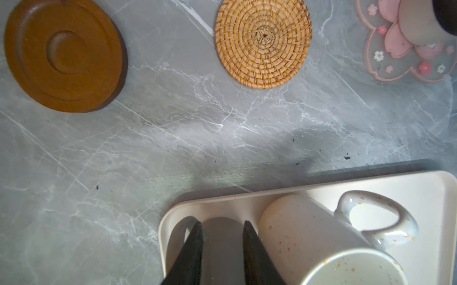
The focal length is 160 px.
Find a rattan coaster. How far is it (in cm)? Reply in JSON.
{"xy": [262, 31], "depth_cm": 17.5}
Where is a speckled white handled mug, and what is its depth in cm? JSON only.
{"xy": [319, 251], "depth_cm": 11.1}
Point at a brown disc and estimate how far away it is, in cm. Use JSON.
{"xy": [65, 50], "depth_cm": 16.2}
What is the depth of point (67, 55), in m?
0.162
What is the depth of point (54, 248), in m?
0.190
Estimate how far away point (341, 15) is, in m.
0.184
